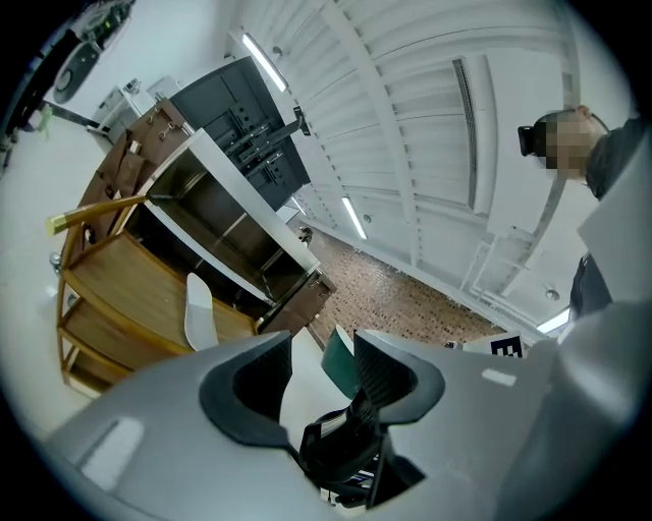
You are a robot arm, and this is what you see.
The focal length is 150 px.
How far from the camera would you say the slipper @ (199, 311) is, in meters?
About 0.370 meters.
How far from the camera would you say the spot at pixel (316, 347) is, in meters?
About 3.047 meters.
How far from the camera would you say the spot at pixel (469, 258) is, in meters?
About 2.071 meters.
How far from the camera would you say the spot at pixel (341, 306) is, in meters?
About 3.526 meters.
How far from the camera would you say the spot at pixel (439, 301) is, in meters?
About 2.560 meters.
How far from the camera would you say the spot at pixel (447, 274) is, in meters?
About 2.749 meters.
